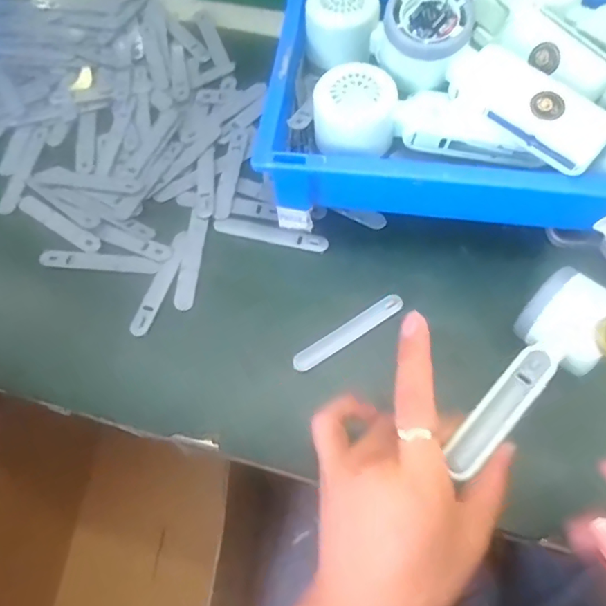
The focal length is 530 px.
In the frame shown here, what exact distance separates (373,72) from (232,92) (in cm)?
17.0

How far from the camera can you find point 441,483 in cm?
26.9

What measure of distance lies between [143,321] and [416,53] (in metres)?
0.27

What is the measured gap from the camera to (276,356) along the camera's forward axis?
15.17 inches

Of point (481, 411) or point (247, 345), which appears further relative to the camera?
point (247, 345)

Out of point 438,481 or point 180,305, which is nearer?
point 438,481

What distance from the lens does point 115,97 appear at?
1.590 ft

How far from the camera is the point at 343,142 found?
37.3 cm

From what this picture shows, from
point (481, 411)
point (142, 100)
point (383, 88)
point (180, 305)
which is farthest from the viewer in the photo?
point (142, 100)

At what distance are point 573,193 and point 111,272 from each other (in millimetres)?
337

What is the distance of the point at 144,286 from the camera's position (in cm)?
41.1

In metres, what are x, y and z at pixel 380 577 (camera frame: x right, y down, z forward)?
(0.039, 0.136, 0.264)

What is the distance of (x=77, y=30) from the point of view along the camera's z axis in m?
0.53

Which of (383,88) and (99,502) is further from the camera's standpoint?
(99,502)

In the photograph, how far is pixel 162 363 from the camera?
387 millimetres

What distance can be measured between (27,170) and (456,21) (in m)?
0.36

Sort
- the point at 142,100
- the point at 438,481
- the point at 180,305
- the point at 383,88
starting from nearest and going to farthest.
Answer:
the point at 438,481
the point at 383,88
the point at 180,305
the point at 142,100

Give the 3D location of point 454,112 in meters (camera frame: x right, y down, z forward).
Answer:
(0.103, -0.130, 0.362)

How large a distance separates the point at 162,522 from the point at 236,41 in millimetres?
600

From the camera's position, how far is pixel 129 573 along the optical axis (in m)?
0.70

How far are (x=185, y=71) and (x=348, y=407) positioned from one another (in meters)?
0.36

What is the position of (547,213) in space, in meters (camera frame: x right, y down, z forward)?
(0.173, -0.063, 0.376)

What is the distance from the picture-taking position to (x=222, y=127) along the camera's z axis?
473 mm
